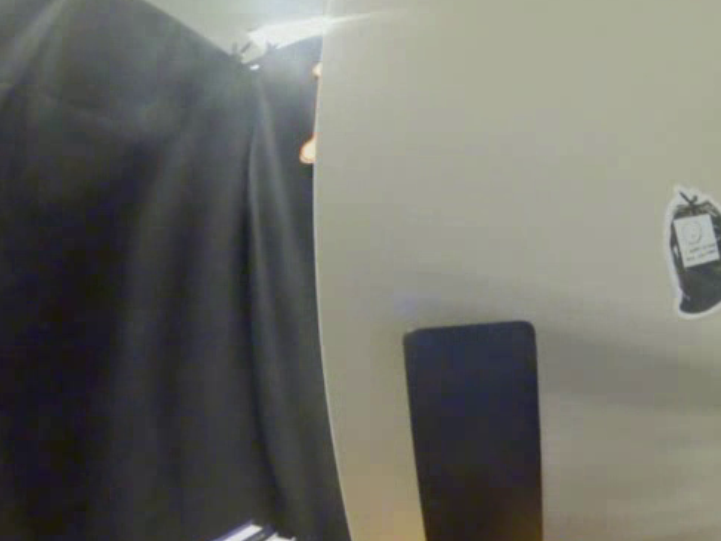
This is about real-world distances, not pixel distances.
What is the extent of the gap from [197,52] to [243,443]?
0.888 m

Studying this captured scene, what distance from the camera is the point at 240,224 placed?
97.0 centimetres

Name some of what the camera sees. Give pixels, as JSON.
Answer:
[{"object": "dark flat handle", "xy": [477, 467]}, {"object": "white shoe cabinet door", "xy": [609, 246]}]

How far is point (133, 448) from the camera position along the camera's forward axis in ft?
2.270

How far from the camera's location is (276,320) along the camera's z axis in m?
0.896

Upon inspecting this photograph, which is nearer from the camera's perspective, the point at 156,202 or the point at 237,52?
the point at 156,202

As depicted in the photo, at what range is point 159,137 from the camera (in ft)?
2.643

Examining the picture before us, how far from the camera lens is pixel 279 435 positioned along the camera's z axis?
87.4 cm

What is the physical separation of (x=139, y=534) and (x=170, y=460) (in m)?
0.162

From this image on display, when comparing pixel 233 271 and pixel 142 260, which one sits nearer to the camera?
pixel 142 260

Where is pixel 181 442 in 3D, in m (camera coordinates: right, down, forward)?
(-0.335, 0.319, 0.770)

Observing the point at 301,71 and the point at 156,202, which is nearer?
the point at 156,202

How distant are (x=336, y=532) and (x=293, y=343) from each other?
0.420 m

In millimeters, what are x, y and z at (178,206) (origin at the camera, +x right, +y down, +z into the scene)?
(-339, -142, 846)

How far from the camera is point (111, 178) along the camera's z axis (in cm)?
72.4

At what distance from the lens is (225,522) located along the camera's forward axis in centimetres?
78.7

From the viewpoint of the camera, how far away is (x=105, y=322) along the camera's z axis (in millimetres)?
702

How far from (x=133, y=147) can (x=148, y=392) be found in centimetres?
46.5
